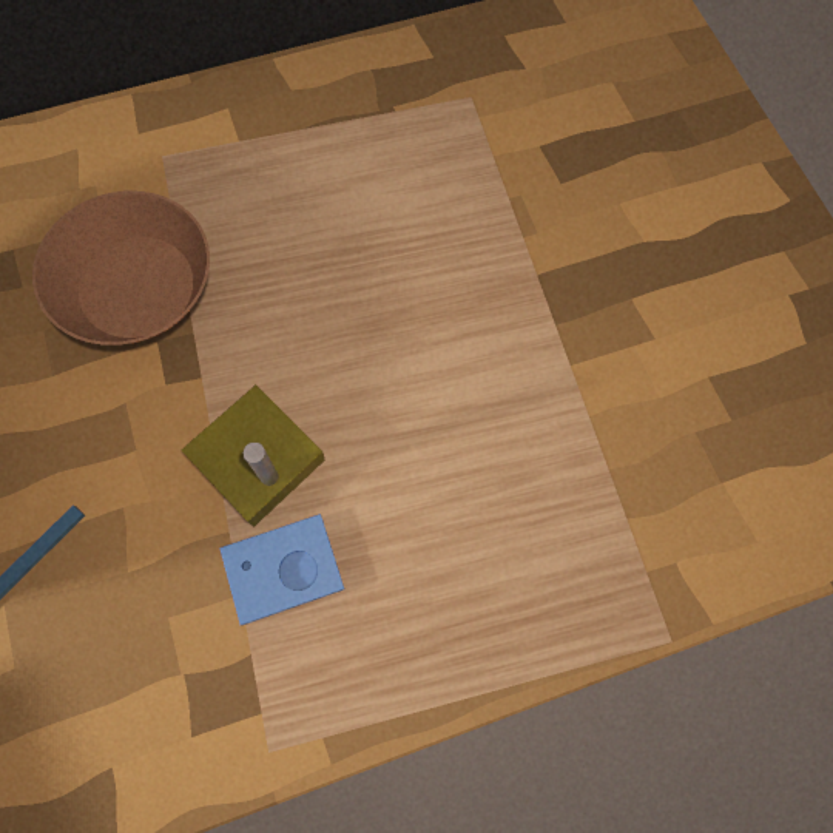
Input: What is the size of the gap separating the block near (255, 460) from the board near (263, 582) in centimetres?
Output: 0.8 cm
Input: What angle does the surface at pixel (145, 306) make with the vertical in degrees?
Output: 90 deg
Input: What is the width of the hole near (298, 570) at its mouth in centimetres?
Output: 2.5 cm
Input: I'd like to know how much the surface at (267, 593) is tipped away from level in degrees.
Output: 0 deg
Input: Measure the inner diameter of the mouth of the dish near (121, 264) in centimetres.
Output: 11.9 cm
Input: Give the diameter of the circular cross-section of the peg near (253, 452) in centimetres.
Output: 1.2 cm
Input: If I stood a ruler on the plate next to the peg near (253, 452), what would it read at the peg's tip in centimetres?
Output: 6.1 cm
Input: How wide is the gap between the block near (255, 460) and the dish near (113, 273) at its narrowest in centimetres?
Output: 6.9 cm
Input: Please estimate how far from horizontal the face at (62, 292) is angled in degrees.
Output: 59 deg
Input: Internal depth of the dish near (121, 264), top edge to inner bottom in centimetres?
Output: 3.0 cm
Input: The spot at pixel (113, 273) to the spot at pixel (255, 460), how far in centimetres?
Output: 22.5 cm
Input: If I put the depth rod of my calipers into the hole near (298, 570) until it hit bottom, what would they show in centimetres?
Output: 0.6 cm
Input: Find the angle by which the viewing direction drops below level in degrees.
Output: 71 deg
